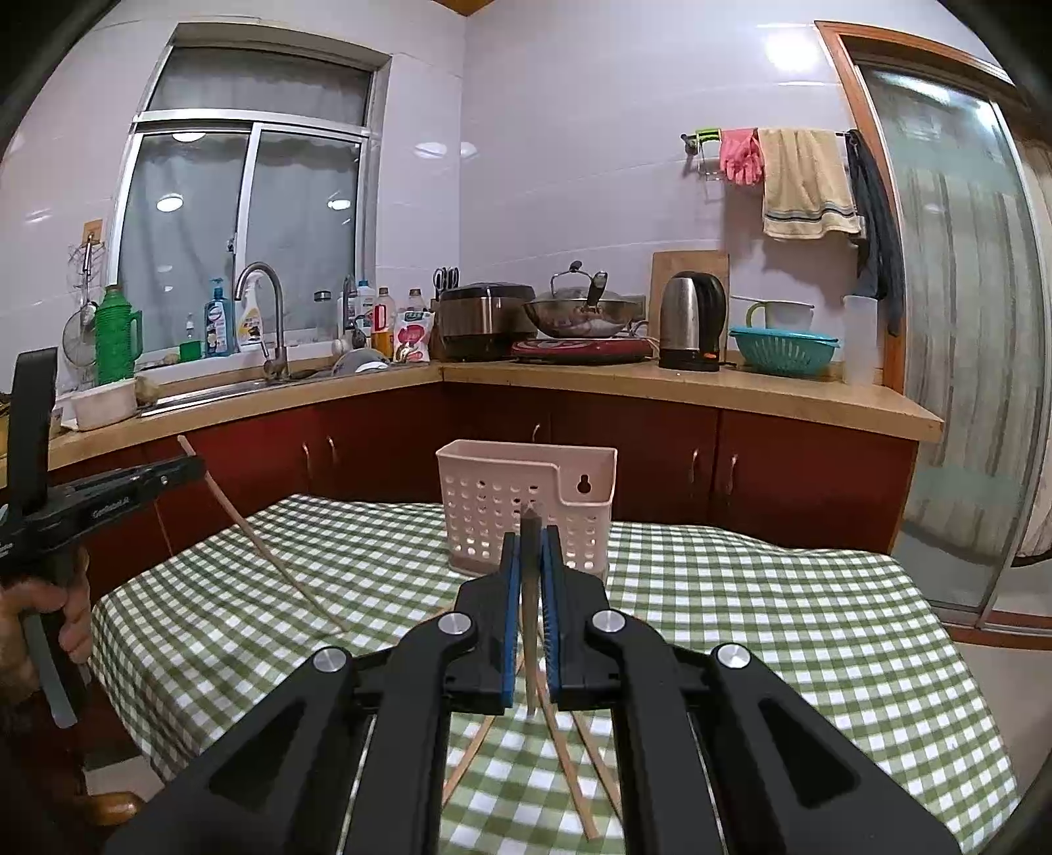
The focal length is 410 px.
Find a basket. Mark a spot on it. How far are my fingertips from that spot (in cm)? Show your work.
Where the fingertips would meet: at (532, 555), depth ≈ 12.9 cm
Basket: at (491, 482), depth ≈ 40.6 cm
Forward = object depth - fingertip depth = 40.6 - 12.9 = 27.7 cm
Right of the fingertips ≈ -3.9 cm
Down from the fingertips ≈ 0.2 cm
Total distance = √(forward² + right² + down²) = √(27.7² + (-3.9)² + 0.2²) = 28.0 cm
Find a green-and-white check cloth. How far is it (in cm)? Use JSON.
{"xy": [231, 636], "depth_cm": 29.4}
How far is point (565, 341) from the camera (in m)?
0.98
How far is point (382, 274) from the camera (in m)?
1.46
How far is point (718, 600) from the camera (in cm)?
37.6
